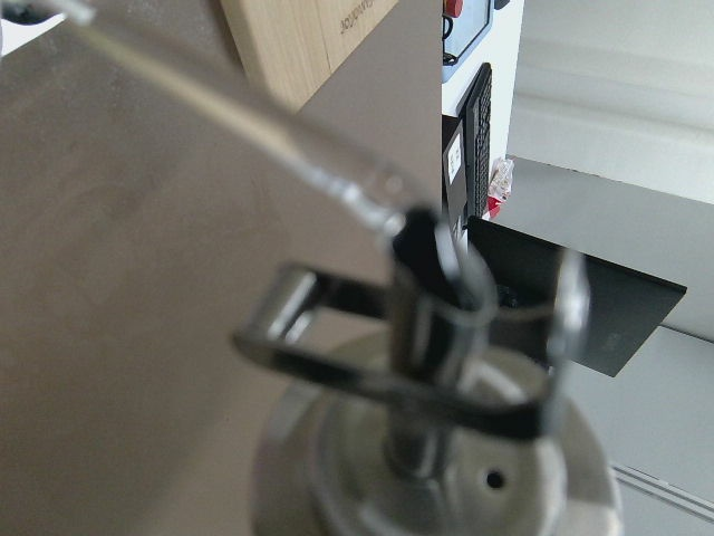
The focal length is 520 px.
Give me the range from the camera to pixel (x=96, y=342).
A: 148 millimeters
B: 77 millimeters
C: 285 millimeters
=> C
What's the z-distance of pixel (x=490, y=214) from the camera?
A: 914 millimeters
B: 552 millimeters
C: 1514 millimeters
=> C
Next: pixel (x=47, y=298) or pixel (x=423, y=25), which is closer to the camera?
A: pixel (x=47, y=298)
B: pixel (x=423, y=25)
=> A
Which one is less deep in the scene, pixel (x=272, y=155) or pixel (x=653, y=501)?
A: pixel (x=272, y=155)
B: pixel (x=653, y=501)
=> A
Guess how far pixel (x=479, y=367) is from the lens.
A: 92 millimeters
B: 42 millimeters
C: 199 millimeters
=> C
